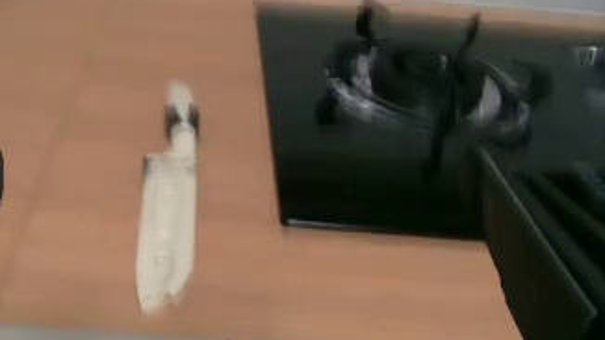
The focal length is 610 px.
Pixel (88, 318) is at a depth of 0.38 m.
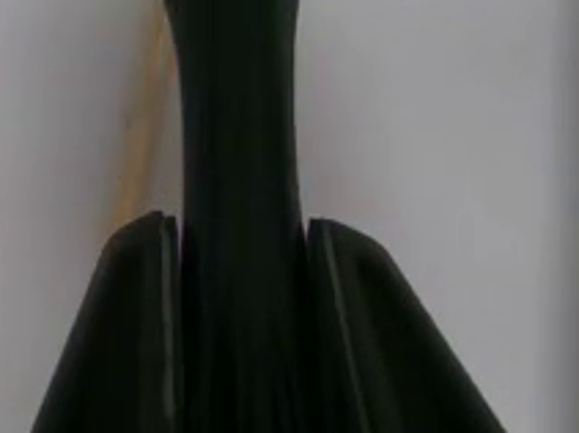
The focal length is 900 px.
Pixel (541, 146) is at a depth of 0.43 m.
